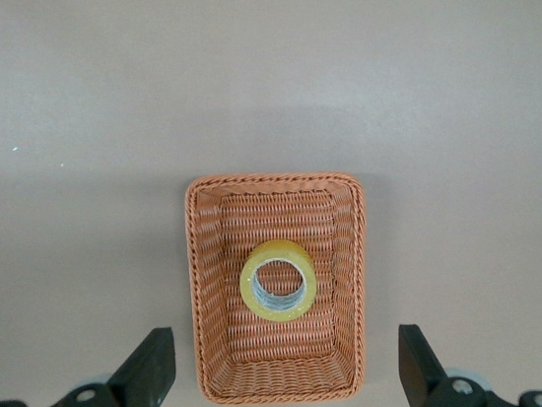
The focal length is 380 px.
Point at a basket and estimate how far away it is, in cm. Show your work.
Pixel: (253, 360)
Endpoints: (274, 175), (280, 402)
Size in the image = sqrt((280 - 274)^2 + (402 - 175)^2) = 227 px
True size: about 33.4 cm
Distance = focal length * true size / size in the image = 380 * 33.4 / 227 = 55.9 cm
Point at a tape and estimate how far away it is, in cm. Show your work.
Pixel: (275, 307)
Endpoints: (277, 239), (277, 320)
Size in the image = 320 - 239 = 81 px
True size: about 11.6 cm
Distance = focal length * true size / size in the image = 380 * 11.6 / 81 = 54.4 cm
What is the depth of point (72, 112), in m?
0.55
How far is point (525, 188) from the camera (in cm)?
58.3
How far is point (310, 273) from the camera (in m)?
0.55
